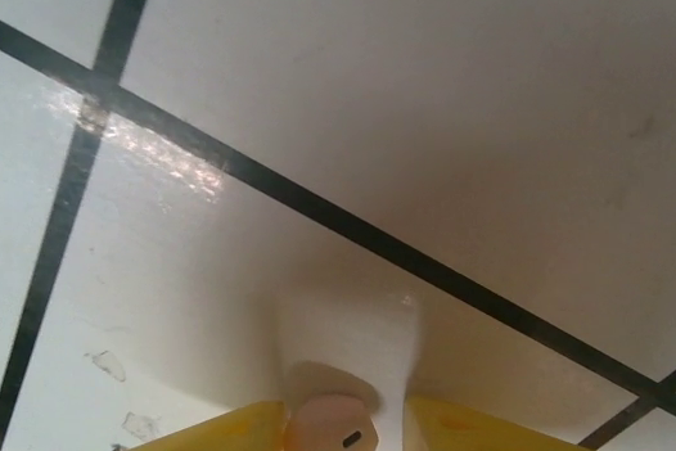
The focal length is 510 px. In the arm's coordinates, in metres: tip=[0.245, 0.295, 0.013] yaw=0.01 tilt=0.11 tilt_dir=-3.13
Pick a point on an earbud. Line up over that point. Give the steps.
Earbud: at (329, 438)
Where the gripper would land: (342, 425)
Gap right in the picture ≈ -0.002 m
Gap up in the picture ≈ 0.003 m
Picture right, in the arm's axes = (cos(yaw), sin(yaw)) = (cos(0.01), sin(0.01)) = (1.000, 0.010)
Picture up, in the arm's axes = (-sin(yaw), cos(yaw)) = (-0.010, 1.000)
Move = gap right * picture right + gap up * picture up = -0.002 * (1.000, 0.010) + 0.003 * (-0.010, 1.000) = (-0.002, 0.003) m
New position = tip + move = (0.245, 0.295) + (-0.002, 0.003) = (0.243, 0.298) m
Length of the move = sqrt((-0.002)^2 + 0.003^2) = 0.004 m
Lined up to begin with (within 0.02 m)? 0.004 < 0.02, so yes
